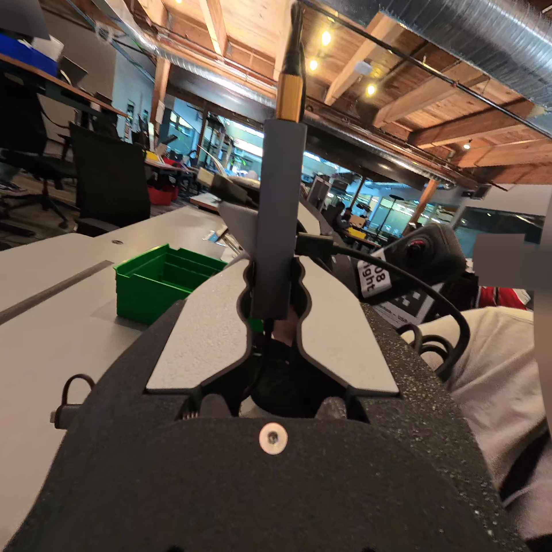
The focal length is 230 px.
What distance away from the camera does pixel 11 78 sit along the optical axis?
166.9 centimetres

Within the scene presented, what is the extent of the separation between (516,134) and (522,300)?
4.581 metres

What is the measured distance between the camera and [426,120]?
15.591 feet

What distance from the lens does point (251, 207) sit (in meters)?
0.136

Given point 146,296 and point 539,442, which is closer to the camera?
point 539,442

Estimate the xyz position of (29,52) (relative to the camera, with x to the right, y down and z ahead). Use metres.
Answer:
(-1.543, -1.399, 1.451)

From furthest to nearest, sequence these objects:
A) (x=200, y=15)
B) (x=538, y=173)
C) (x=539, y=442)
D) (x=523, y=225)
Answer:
(x=523, y=225), (x=538, y=173), (x=200, y=15), (x=539, y=442)

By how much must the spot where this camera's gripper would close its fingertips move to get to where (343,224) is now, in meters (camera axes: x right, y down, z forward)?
(1.416, -1.053, 4.674)

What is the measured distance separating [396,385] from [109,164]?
1600 millimetres

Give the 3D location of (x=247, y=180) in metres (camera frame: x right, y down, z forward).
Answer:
(-0.017, -0.056, 0.137)

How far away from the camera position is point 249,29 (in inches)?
164.00

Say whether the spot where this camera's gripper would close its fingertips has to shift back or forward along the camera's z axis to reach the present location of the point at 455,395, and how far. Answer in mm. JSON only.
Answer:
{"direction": "forward", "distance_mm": 186}

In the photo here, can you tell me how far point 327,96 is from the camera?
4784 millimetres

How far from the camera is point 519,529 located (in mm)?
241

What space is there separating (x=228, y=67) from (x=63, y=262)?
5.991m

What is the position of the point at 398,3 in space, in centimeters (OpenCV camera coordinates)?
(92.3, -205.8, 175.2)

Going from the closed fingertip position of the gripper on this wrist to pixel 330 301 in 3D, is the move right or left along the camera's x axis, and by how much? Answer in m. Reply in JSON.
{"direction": "right", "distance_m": 0.023}

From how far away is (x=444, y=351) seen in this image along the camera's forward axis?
0.298m

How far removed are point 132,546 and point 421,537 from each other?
47mm

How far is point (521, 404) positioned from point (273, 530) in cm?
39.0

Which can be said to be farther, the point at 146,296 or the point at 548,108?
the point at 548,108

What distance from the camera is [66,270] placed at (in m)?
0.517

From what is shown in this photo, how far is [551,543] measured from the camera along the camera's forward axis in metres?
0.219

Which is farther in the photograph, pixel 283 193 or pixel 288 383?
pixel 288 383

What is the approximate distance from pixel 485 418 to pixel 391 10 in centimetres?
280.1

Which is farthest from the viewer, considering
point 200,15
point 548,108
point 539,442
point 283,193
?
point 200,15

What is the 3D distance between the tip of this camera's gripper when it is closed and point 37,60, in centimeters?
248.8
